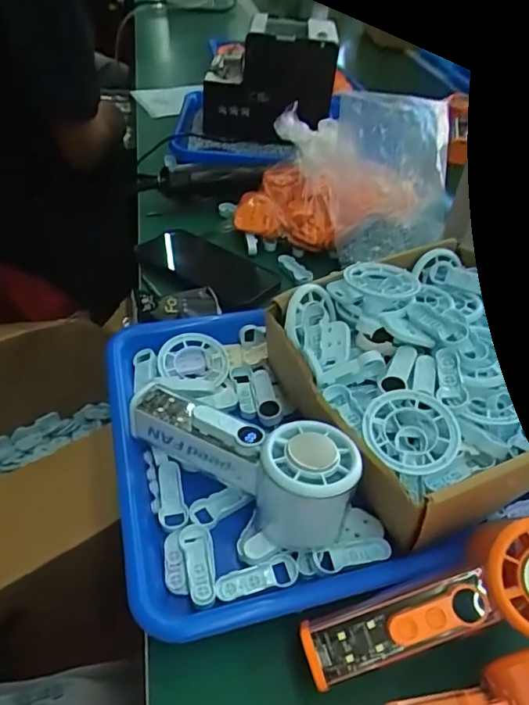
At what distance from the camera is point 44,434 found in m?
0.858

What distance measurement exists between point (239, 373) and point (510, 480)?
0.215 m

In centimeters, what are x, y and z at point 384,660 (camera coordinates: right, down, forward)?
(6.0, 15.4, 26.6)

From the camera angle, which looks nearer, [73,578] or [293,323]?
[293,323]

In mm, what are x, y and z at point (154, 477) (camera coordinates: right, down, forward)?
(-75, 86, 363)

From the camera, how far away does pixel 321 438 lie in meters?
0.312

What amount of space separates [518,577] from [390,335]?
16.8 cm

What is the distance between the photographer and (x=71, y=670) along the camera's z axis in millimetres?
443

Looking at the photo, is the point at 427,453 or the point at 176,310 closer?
the point at 427,453

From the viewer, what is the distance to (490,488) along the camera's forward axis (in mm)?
299

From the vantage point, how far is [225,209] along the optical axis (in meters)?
0.602

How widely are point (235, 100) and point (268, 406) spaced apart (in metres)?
0.473

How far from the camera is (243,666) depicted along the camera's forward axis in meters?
0.289

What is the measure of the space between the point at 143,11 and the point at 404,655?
119.1 cm

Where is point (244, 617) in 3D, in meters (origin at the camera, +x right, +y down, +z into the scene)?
(-0.011, 0.143, 0.286)

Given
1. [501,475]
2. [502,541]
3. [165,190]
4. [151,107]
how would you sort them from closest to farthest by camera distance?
[502,541] → [501,475] → [165,190] → [151,107]

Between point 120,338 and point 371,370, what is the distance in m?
0.201

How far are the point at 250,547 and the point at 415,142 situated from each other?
1.240 feet

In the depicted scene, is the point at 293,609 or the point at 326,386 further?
the point at 326,386

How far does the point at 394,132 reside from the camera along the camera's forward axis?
47.2cm

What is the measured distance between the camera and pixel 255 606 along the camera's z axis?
29.2 centimetres

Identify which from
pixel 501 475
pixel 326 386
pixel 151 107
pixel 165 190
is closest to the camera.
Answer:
pixel 501 475

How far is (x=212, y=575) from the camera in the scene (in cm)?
31.7
